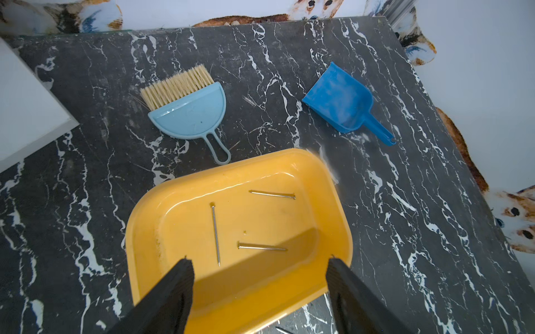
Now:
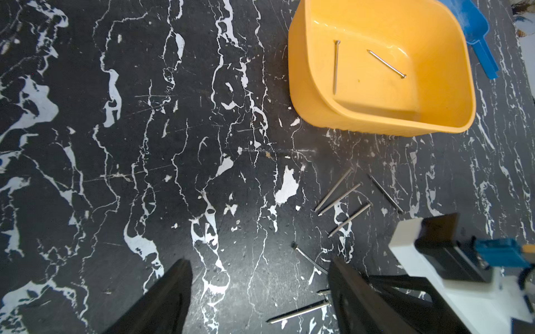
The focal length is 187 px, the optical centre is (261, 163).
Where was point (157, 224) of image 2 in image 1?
out of view
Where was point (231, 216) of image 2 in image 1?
out of view
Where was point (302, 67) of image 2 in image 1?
hidden
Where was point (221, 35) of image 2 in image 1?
[85, 271]
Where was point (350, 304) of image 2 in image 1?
on the gripper
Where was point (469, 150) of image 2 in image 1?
[387, 228]
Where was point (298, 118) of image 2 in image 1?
hidden
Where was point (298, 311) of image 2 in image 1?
out of view
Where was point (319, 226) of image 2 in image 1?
out of view
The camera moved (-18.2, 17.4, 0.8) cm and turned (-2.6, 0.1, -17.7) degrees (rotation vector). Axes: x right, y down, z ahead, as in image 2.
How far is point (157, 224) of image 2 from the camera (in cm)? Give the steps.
Match in image 1: out of view, so can't triangulate
Depth by eye ≈ 16.7 cm
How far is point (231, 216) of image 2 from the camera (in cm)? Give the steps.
Match in image 1: out of view, so can't triangulate
Depth by eye ≈ 18.7 cm
